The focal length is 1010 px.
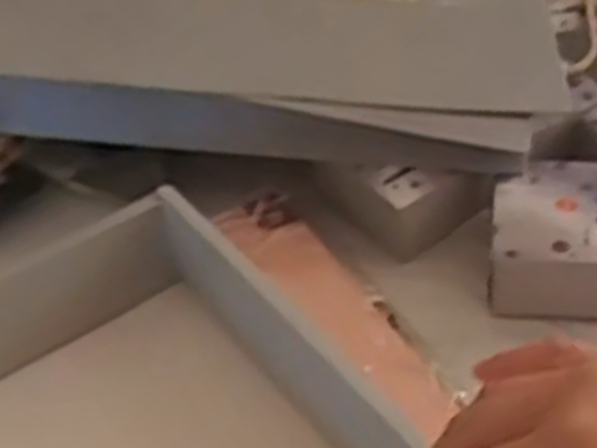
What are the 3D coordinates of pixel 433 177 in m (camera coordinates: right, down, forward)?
(0.079, -0.027, 0.587)

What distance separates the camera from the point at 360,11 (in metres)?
0.634

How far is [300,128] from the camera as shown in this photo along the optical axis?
0.604m

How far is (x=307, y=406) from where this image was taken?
1.641 ft

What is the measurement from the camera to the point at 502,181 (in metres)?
0.584

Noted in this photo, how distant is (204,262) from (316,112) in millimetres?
117

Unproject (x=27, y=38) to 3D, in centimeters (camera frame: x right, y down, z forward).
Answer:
(-13.6, -9.5, 59.1)

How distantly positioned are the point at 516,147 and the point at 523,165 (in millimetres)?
11

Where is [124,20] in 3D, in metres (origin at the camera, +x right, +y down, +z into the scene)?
(-0.091, -0.111, 0.614)

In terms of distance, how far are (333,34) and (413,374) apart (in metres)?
0.221

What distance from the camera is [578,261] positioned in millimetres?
526

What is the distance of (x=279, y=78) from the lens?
613 millimetres

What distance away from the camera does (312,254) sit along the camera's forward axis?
0.585 meters

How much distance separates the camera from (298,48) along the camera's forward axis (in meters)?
0.622

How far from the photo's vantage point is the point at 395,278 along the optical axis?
57.2 cm

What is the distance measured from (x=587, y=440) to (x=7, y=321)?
38.9 cm
